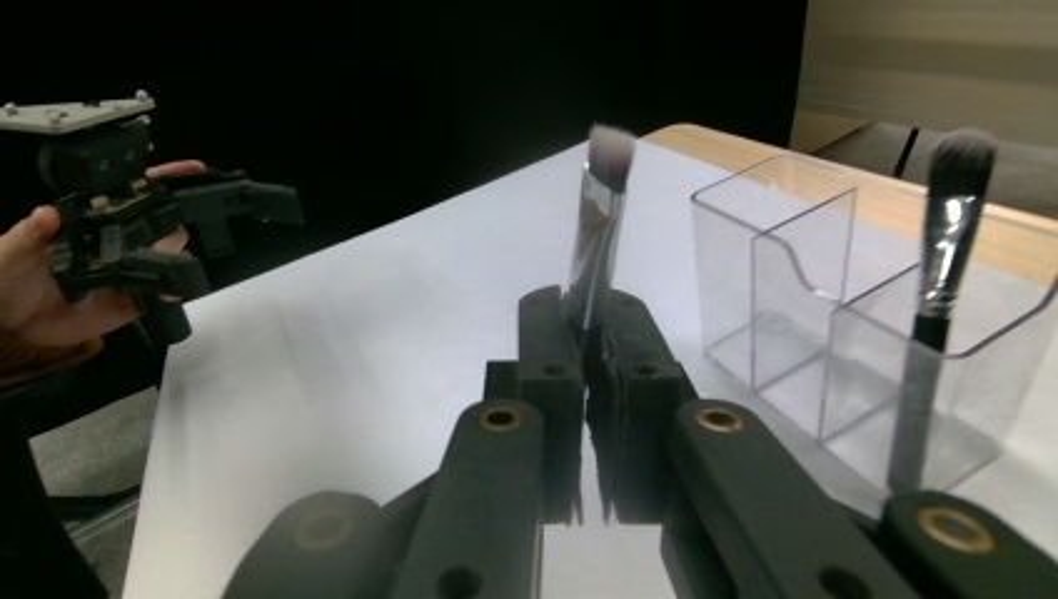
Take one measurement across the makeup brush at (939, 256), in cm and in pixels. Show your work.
Actual size ≈ 13.6 cm
Opposite edges: (888, 481), (969, 131)
Size in the image = sqrt((969 - 888)^2 + (481 - 131)^2) = 359 px
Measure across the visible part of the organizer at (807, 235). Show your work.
Actual size ≈ 11.5 cm
Opposite edges: (815, 437), (900, 184)
Size in the image = sqrt((900 - 815)^2 + (437 - 184)^2) = 267 px
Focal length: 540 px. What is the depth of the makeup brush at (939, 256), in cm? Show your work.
Distance = focal length * actual size / size in the image = 540 * 13.6 / 359 = 20.5 cm
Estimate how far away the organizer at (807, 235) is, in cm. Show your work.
Distance = focal length * actual size / size in the image = 540 * 11.5 / 267 = 23.3 cm
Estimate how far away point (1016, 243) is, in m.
0.188
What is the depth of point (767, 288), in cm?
23.2
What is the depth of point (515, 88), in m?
0.950
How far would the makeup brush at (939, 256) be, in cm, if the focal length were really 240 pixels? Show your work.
Distance = focal length * actual size / size in the image = 240 * 13.6 / 359 = 9.1 cm
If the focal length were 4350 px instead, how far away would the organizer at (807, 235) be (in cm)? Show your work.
Distance = focal length * actual size / size in the image = 4350 * 11.5 / 267 = 187.4 cm
